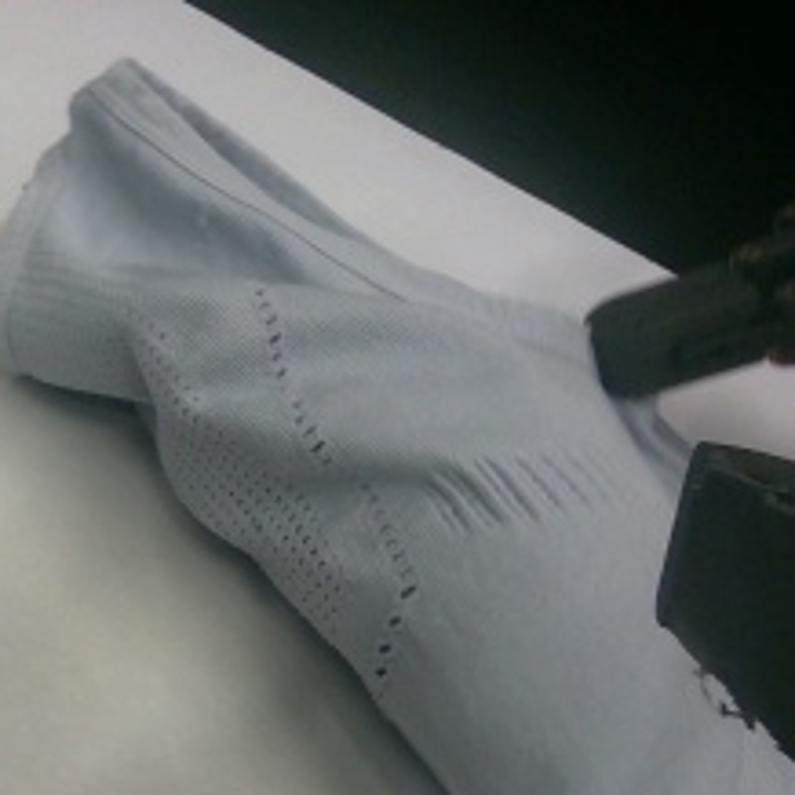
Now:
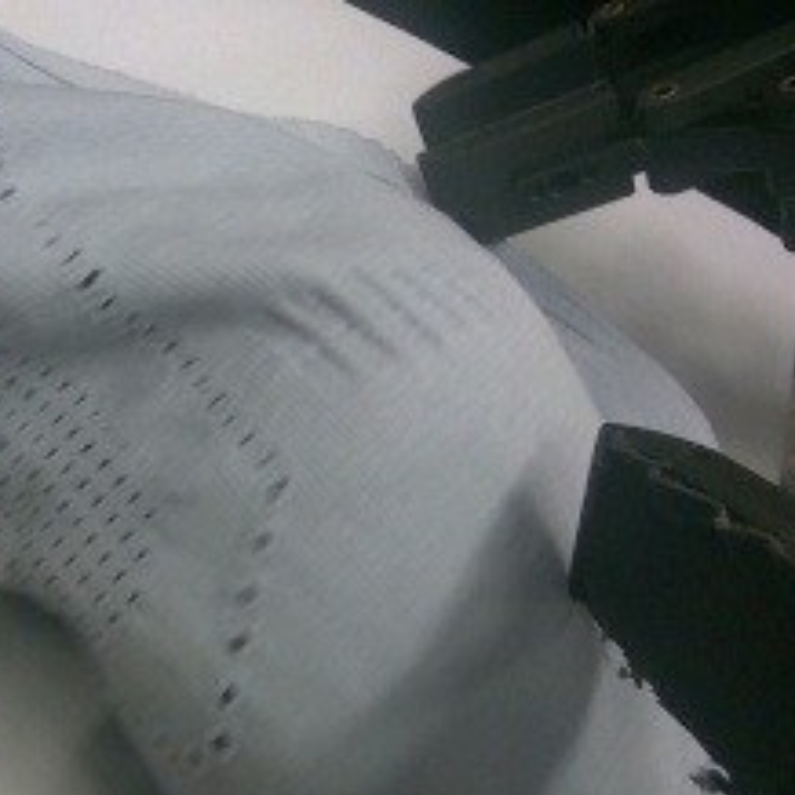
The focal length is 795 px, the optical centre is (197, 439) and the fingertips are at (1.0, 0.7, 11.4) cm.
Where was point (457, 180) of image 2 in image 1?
[624, 346]
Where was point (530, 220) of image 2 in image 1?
[683, 375]
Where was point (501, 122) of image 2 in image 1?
[664, 309]
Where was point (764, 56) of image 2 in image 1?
out of view
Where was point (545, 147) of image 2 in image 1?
[700, 326]
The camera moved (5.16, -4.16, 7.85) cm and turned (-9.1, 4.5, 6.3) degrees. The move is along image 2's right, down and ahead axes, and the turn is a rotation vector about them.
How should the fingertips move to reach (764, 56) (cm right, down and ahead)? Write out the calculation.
Same point in image 1: out of view, so can't triangulate
Estimated depth ≈ 14.9 cm
Right of the camera ≈ 10.8 cm
Down from the camera ≈ -7.3 cm
From the fingertips = (right, down, depth) - fingertips = (10.8, -7.3, 14.9) - (1.0, 0.7, 11.4) = (9.8, -8.0, 3.5) cm
If I closed now, would that point be between the fingertips? no
